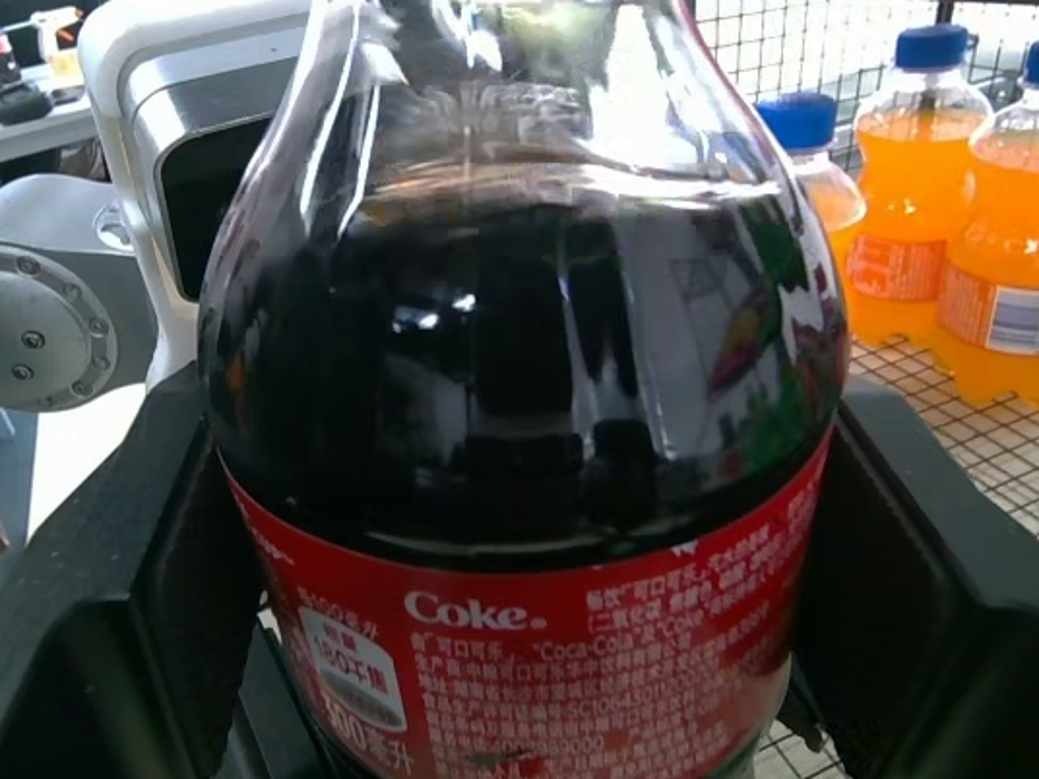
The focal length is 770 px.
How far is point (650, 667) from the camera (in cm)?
5.8
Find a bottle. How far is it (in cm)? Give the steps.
Location: (915, 128)
Edges: (874, 343), (942, 26)
Size in pixels = √((942 - 874)² + (343 - 26)²) = 324 px
Physical size ≈ 15.5 cm
Depth = focal length · physical size / size in pixels = 770 · 15.5 / 324 = 36.8 cm
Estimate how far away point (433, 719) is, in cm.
6.1
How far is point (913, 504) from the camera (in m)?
0.062
